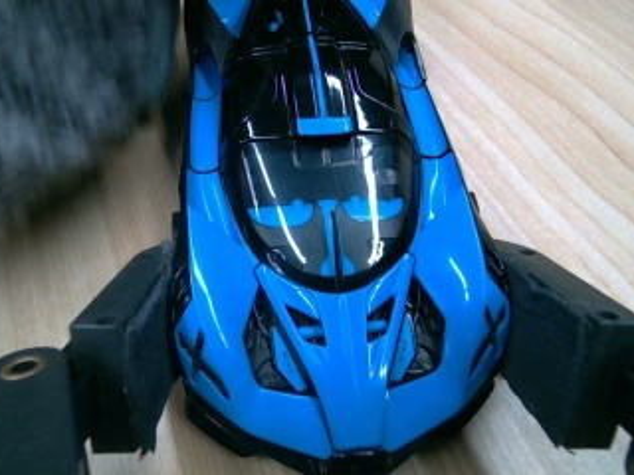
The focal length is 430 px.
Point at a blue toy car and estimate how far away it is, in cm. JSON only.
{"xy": [343, 311], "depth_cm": 7.2}
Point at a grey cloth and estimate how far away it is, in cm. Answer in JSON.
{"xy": [18, 80], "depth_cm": 9.3}
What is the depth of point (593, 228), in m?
0.12
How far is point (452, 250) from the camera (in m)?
0.08
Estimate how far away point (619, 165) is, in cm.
12.9
